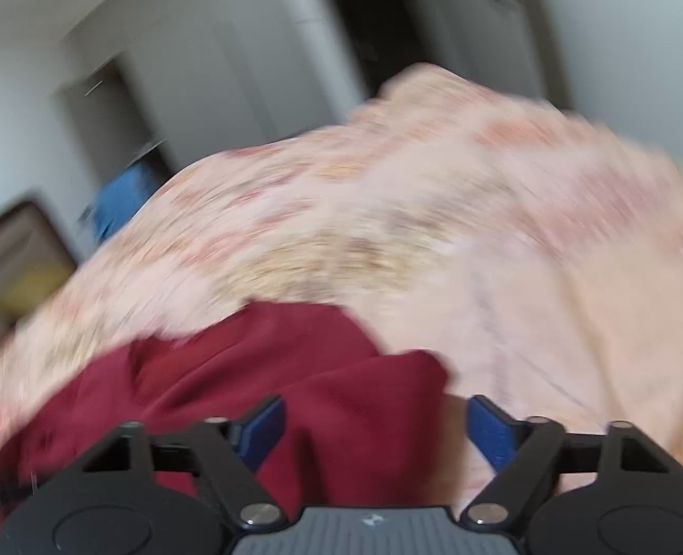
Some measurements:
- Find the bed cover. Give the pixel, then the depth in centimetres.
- <527, 237>, 24.6 centimetres
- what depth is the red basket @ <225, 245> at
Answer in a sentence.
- This photo doesn't show any red basket.
